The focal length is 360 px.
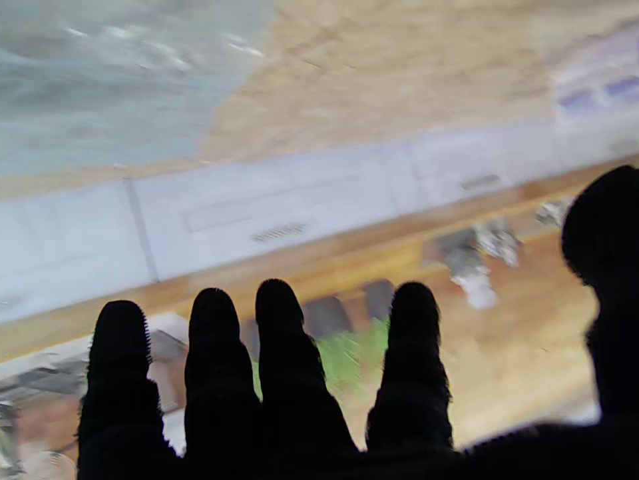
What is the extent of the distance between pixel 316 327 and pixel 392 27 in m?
0.360

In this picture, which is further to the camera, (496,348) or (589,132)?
(589,132)

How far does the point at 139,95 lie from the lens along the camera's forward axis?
0.244m

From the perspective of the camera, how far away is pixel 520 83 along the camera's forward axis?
0.407 m

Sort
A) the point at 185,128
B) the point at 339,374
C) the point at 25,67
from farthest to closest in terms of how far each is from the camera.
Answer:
the point at 339,374, the point at 185,128, the point at 25,67

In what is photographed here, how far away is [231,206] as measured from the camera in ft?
1.569

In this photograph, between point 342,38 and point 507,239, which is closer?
point 342,38

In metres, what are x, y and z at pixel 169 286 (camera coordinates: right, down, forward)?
(-0.186, 0.057, 0.438)

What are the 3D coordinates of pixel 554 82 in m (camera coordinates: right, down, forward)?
(0.266, -0.179, 0.429)

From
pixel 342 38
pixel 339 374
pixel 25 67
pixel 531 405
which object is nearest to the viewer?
pixel 25 67

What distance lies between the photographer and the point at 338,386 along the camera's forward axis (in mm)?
474

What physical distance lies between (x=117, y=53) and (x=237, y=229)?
0.966 feet

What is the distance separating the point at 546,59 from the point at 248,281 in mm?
400

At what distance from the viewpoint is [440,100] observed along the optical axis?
0.402 metres

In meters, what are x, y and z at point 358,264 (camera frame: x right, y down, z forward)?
(0.055, 0.035, 0.532)

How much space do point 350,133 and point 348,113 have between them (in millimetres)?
59

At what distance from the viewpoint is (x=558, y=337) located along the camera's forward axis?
0.619 meters

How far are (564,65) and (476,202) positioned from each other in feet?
0.884

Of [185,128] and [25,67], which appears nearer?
[25,67]

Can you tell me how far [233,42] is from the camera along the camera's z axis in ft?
0.707

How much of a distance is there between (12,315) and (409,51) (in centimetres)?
46.8

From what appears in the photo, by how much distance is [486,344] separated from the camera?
22.35 inches

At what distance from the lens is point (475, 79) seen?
366mm
